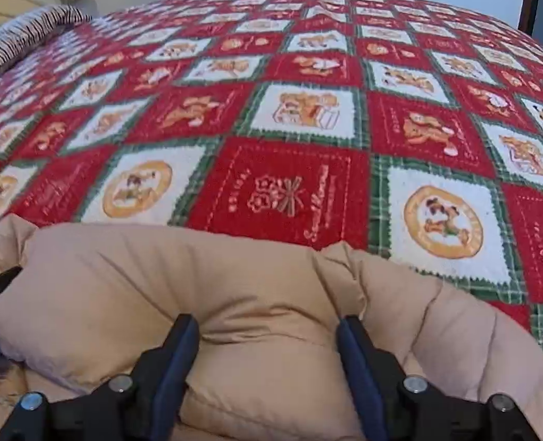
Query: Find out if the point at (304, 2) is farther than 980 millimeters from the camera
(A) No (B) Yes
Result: (A) No
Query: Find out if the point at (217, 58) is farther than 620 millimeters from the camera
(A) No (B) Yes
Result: (A) No
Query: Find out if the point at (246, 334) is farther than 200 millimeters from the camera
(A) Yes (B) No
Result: (B) No
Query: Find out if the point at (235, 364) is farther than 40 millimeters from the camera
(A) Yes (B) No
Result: (A) Yes
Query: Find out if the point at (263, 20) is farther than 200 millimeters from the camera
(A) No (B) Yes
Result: (B) Yes
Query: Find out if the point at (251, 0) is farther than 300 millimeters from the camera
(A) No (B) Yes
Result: (B) Yes
